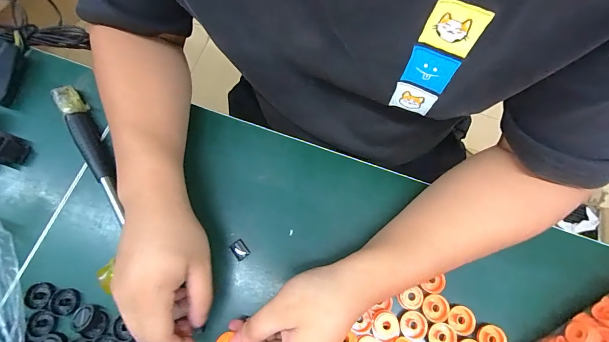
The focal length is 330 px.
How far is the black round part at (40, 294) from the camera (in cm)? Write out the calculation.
Endpoints: (25, 292), (54, 292)
Real span ≈ 2.9 cm
Apparent span = 54 - 25 = 29 px
Distance = focal length · real span / apparent span = 330 · 2.9 / 29 = 33.0 cm
